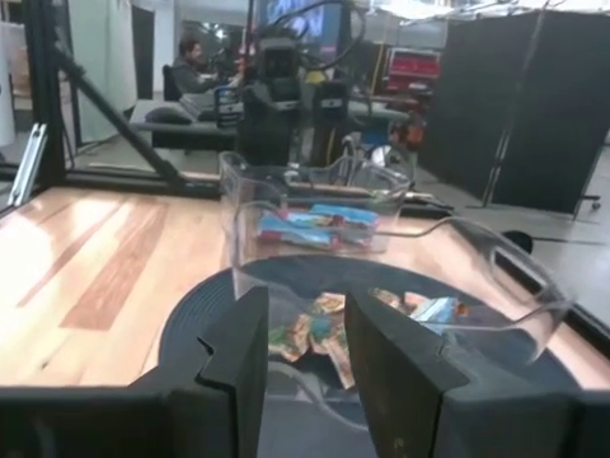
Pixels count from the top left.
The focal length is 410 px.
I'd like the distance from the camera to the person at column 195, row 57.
The depth is 4.10 meters.
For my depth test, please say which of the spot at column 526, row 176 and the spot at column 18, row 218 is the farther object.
The spot at column 526, row 176 is further away.
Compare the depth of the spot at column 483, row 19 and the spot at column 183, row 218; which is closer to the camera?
The spot at column 183, row 218 is in front.
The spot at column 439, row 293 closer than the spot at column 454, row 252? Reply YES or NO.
YES
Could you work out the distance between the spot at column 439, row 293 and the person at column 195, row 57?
It comes to 4.21 meters.
